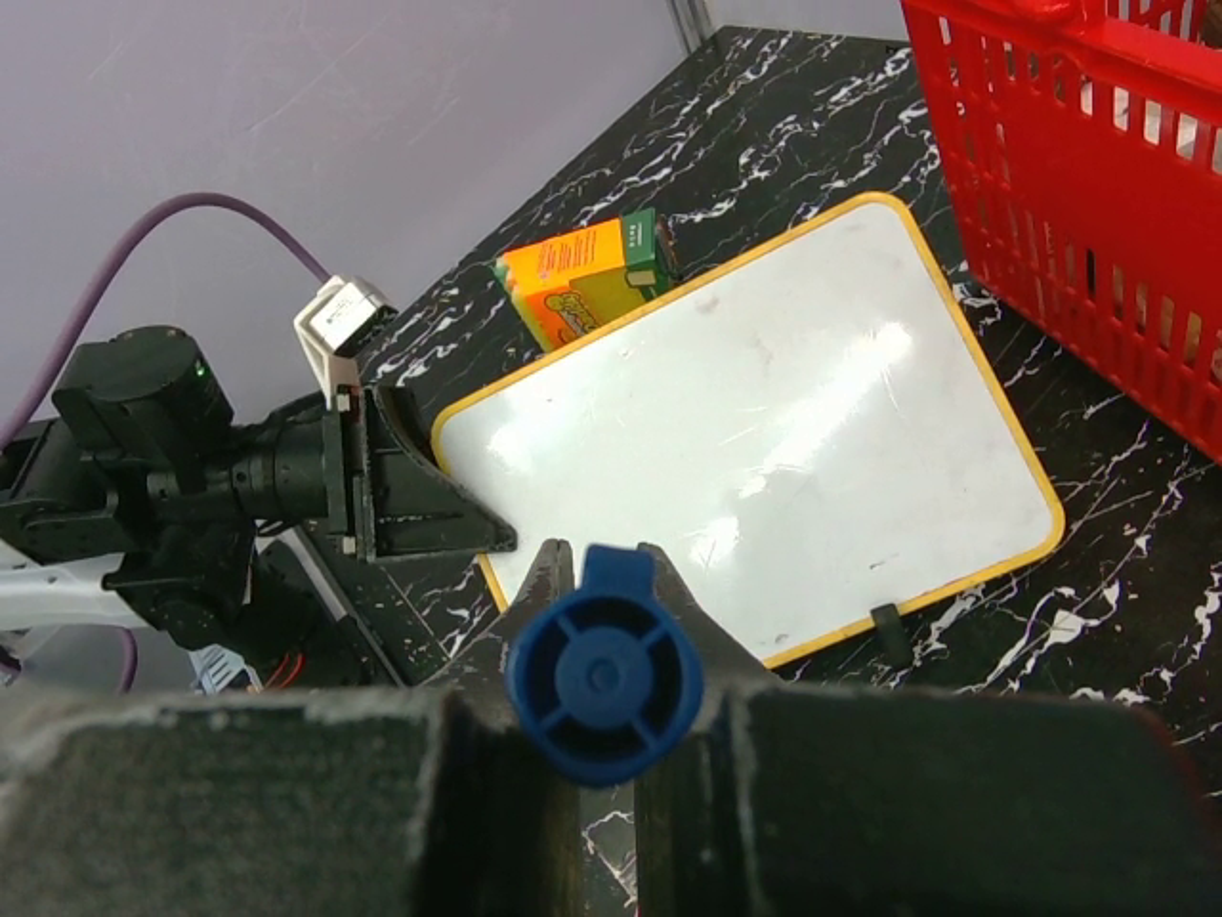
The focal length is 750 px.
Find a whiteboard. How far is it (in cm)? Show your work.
Pixel: (795, 421)
Edges: (651, 304), (825, 643)
Apparent size = sqrt((825 - 651)^2 + (643 - 304)^2) = 381 px
Physical size: about 20.8 cm
Distance = focal length * physical size / apparent size = 750 * 20.8 / 381 = 40.9 cm
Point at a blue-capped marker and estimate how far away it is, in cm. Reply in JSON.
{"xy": [569, 682], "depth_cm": 7.2}
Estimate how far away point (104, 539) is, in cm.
41.0
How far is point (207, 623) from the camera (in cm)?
48.1
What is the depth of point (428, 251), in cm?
83.2
